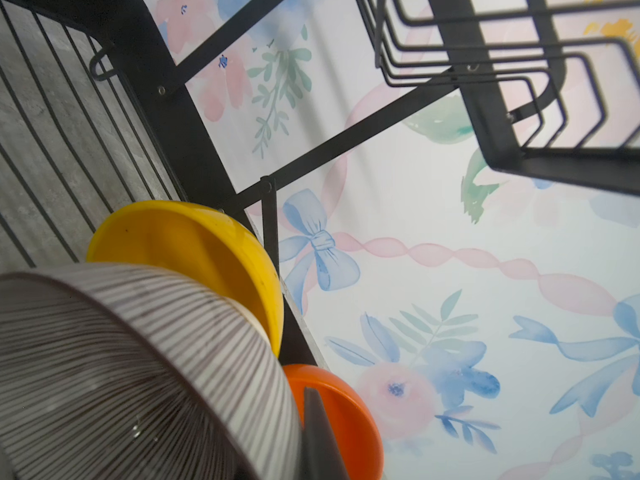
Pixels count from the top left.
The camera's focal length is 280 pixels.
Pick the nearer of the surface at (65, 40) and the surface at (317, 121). The surface at (65, 40)
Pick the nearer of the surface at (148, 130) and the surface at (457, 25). The surface at (457, 25)
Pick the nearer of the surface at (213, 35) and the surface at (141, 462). The surface at (141, 462)
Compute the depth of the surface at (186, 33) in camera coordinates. 12.6 inches
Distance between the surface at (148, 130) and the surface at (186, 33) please 7.4 inches
